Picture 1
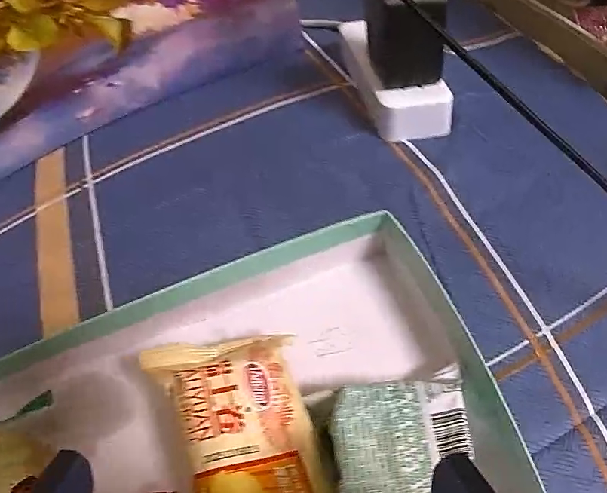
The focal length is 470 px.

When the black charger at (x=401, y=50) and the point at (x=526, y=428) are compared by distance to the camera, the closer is the point at (x=526, y=428).
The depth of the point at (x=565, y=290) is twenty-two centimetres.
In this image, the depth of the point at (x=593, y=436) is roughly seventeen centimetres.
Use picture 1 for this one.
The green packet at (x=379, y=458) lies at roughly fifteen centimetres from the camera.
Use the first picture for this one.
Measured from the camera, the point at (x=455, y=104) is thirty-one centimetres away.
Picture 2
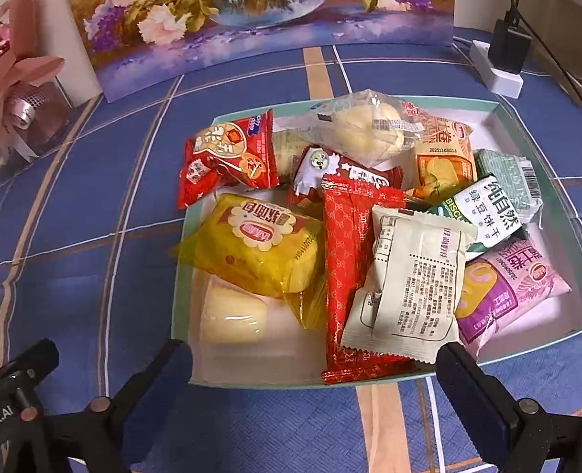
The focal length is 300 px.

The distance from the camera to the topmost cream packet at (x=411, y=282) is fourteen centimetres.
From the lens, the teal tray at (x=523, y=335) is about fifteen centimetres away.
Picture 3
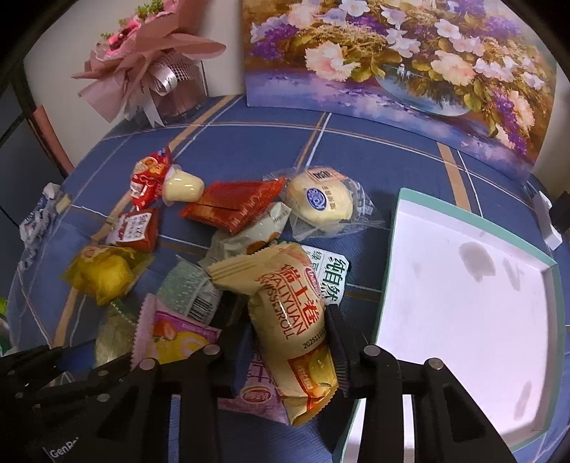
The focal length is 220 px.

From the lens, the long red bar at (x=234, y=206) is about sixteen centimetres away.
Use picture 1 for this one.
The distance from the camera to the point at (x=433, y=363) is twenty centimetres.
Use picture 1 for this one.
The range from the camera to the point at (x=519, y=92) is thirty-two centimetres.
